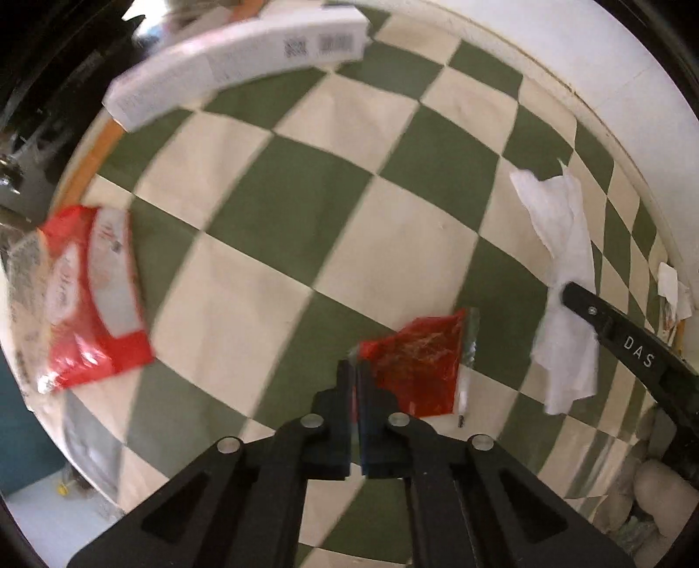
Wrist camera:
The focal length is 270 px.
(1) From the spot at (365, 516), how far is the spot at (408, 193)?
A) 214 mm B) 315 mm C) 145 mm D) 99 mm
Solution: A)
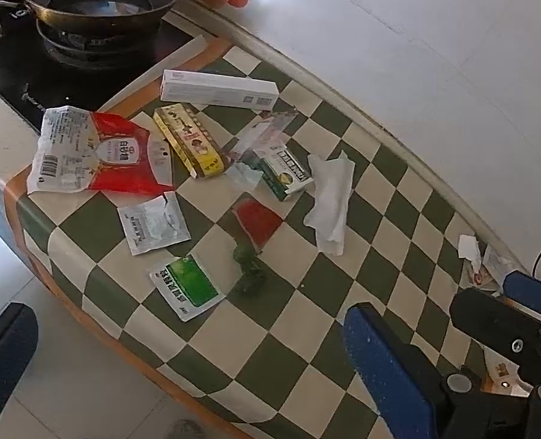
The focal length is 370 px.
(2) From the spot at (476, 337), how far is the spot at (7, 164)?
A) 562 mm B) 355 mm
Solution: A)
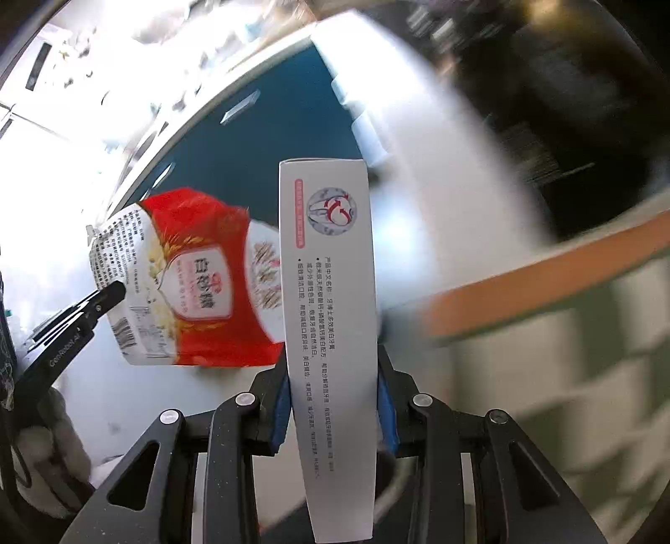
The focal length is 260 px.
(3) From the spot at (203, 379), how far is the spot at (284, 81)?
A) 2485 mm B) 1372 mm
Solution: B)
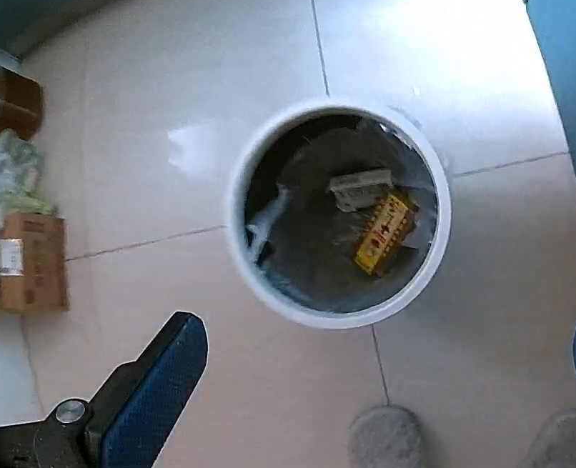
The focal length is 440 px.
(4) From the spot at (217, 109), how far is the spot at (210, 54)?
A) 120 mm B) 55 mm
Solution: A)
